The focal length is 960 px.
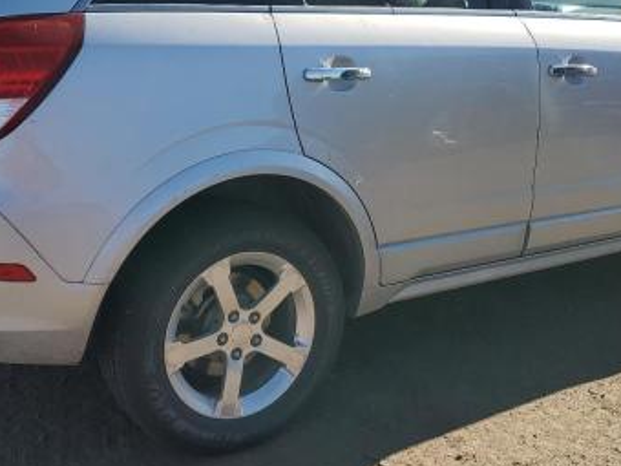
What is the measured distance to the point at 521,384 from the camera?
3.72 m

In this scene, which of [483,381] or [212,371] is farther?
[483,381]

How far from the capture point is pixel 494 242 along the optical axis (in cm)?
362

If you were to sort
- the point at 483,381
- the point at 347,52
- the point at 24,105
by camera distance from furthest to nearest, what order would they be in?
the point at 483,381 → the point at 347,52 → the point at 24,105

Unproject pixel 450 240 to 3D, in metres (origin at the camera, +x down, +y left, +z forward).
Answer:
(0.03, -0.51, 3.49)

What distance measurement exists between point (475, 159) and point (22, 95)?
63.4 inches

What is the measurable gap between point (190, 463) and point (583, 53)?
6.92ft

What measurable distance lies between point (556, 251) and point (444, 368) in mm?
650

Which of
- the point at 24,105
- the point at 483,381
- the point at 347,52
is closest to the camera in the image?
the point at 24,105

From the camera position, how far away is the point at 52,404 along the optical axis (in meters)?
3.50

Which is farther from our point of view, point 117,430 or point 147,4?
point 117,430

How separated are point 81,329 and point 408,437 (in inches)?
47.0

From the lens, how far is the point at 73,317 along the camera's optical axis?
2.79m

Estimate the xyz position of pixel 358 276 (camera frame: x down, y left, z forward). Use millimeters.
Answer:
(150, -168, 3341)

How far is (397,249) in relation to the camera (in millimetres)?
3364

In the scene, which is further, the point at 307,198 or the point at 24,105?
the point at 307,198

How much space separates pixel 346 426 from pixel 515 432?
1.92 feet

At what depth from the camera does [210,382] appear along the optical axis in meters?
3.21

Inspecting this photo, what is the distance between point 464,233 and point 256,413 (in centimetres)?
101

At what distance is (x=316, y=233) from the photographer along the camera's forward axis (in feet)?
10.9

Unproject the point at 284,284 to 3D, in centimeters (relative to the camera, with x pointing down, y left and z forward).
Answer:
(16, 9, 314)

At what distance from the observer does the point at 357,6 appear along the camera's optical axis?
322cm

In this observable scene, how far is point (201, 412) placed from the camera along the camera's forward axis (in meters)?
3.08
